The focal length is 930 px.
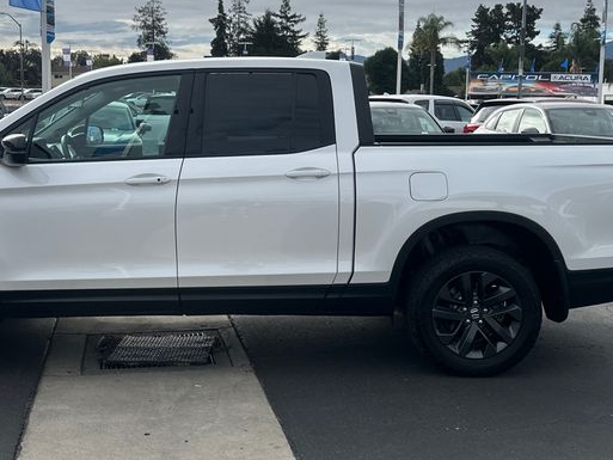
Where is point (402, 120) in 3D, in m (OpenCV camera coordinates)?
(1.35, -1.56, 13.19)

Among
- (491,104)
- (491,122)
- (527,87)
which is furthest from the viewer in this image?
(527,87)

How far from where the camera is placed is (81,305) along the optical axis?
17.7 feet

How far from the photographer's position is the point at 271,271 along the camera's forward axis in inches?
214

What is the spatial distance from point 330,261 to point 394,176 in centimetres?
62

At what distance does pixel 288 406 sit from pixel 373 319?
2.08 metres

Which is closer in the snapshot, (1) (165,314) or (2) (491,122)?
(1) (165,314)

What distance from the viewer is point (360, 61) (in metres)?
5.95

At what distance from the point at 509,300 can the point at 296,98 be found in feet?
5.78

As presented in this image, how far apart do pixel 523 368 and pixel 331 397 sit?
1379 millimetres

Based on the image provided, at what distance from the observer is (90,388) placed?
5.37 metres

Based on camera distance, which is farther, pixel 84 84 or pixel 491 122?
pixel 491 122

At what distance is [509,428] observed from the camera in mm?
4915

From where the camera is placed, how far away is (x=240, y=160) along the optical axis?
17.6 ft

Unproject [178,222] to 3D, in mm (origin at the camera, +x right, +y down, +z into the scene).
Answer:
(-734, -42, 5316)

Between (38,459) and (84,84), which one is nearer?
(38,459)

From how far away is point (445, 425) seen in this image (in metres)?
4.92

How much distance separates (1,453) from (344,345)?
103 inches

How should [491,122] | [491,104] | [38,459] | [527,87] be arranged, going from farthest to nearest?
[527,87] → [491,104] → [491,122] → [38,459]

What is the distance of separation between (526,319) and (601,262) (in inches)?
23.1

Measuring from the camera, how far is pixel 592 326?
7089 millimetres

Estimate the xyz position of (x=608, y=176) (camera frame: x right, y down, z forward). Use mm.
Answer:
(1819, -326, 5686)

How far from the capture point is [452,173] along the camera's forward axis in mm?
5493
